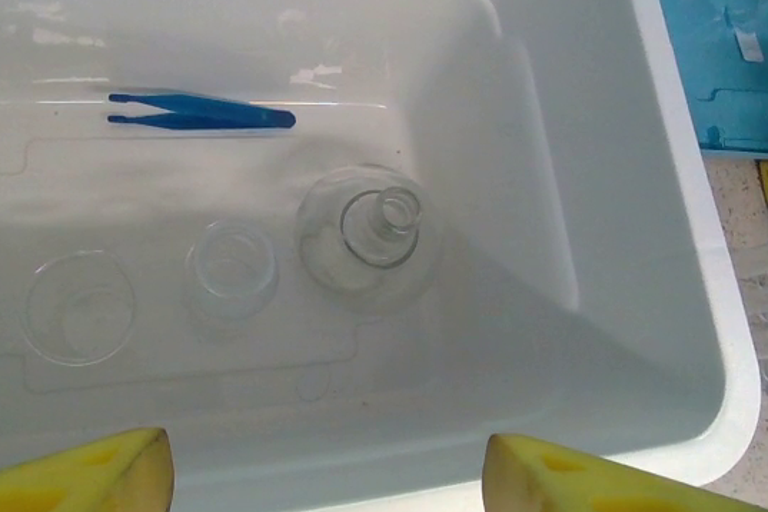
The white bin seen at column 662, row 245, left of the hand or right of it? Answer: right
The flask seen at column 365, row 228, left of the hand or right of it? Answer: right
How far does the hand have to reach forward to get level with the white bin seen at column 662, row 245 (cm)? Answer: 10.2
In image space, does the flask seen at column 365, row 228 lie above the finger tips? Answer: yes
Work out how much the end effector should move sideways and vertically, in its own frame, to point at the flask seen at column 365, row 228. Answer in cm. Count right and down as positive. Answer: [1.8, 3.5]
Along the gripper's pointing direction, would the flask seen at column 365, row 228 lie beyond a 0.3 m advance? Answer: no
